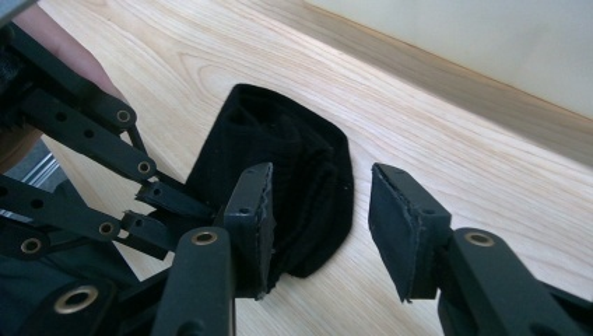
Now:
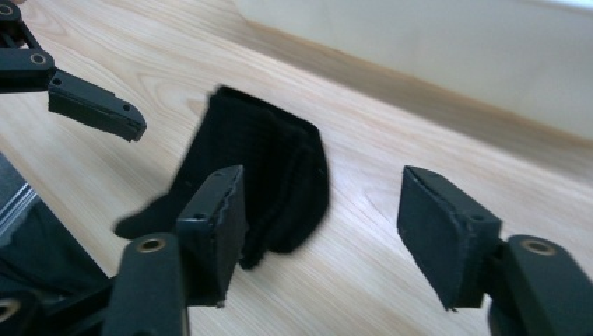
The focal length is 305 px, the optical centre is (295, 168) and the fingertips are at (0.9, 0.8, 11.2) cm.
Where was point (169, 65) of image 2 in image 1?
[215, 46]
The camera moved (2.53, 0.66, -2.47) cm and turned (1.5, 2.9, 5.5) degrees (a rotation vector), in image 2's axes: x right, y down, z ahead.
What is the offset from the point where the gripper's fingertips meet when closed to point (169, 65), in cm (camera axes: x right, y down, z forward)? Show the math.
Same point in image 1: (215, 46)
Lens distortion: small
Without the rotation = (215, 46) rotated by (-1.5, -2.9, -5.5) degrees = (188, 62)
Shift in x = 188 − 169 = 19 px
Pixels from centre = 188 − 295 = -107 px
Depth = (focal length × move right − pixels from centre × move ahead) / shift = (305 × 2.53 − (-107) × (-2.47)) / 19 = (771.65 − 264.29) / 19 = 507.36 / 19 = 26.7 cm
Right of the camera ≈ -11.1 cm
Down from the camera ≈ -9.2 cm
Offset = (right, down, depth) − fingertips = (-11.1, -9.2, 26.7) − (0.9, 0.8, 11.2) = (-12.0, -10.0, 15.5) cm
Between the fingers? no
